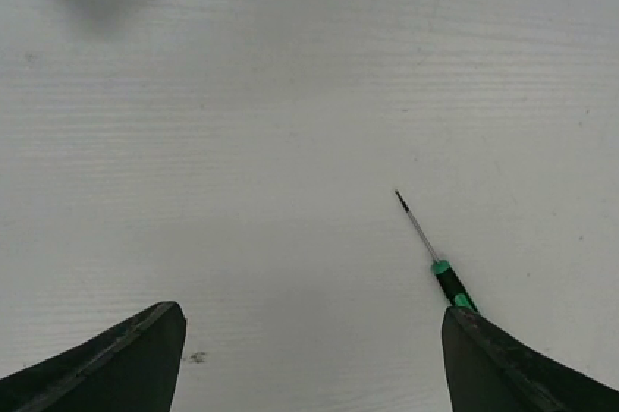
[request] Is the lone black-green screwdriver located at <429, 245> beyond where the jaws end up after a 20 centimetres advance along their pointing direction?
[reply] Nope
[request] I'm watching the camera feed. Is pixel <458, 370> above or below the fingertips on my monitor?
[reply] Below
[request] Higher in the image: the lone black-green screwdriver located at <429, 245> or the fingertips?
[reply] The lone black-green screwdriver located at <429, 245>
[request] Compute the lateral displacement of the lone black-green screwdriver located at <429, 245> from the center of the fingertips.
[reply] Right 58 millimetres
